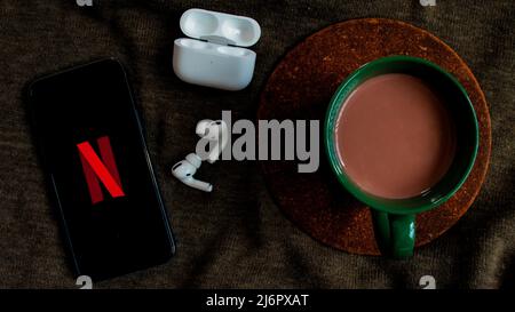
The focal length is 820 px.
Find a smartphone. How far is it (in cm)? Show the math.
Position in the image: (100, 170)
Opposite edges: (70, 70), (129, 271)
Span in pixels = √((129 − 70)² + (271 − 70)²) = 209 px
True span ≈ 16.1 cm
Distance from the camera = focal length × true span ÷ span in pixels = 820 × 16.1 ÷ 209 = 63.2 cm
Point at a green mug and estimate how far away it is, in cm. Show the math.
Position in the image: (454, 177)
Opposite edges: (395, 257), (418, 58)
Span in pixels = √((418 − 395)² + (257 − 58)²) = 200 px
True span ≈ 13.0 cm
Distance from the camera = focal length × true span ÷ span in pixels = 820 × 13.0 ÷ 200 = 53.3 cm
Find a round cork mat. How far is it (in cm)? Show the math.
Position in the image: (310, 103)
Opposite edges: (349, 252), (365, 18)
Span in pixels = √((365 − 349)² + (252 − 18)²) = 235 px
True span ≈ 17.1 cm
Distance from the camera = focal length × true span ÷ span in pixels = 820 × 17.1 ÷ 235 = 59.7 cm
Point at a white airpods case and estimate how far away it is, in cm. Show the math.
Position in the image: (215, 49)
Opposite edges: (174, 42), (254, 55)
Span in pixels = √((254 − 174)² + (55 − 42)²) = 81 px
True span ≈ 6.0 cm
Distance from the camera = focal length × true span ÷ span in pixels = 820 × 6.0 ÷ 81 = 60.7 cm
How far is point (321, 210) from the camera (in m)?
0.60
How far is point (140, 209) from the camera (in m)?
0.63
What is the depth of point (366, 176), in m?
0.55
